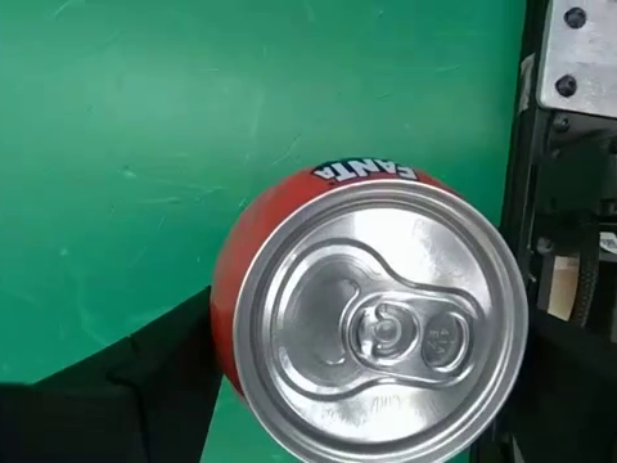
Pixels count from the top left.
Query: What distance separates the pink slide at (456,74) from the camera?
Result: Not in view
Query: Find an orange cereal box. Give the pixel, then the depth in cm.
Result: Orange cereal box not found
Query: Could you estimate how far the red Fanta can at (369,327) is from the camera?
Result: 8 centimetres
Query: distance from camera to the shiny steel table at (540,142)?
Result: Shiny steel table not found
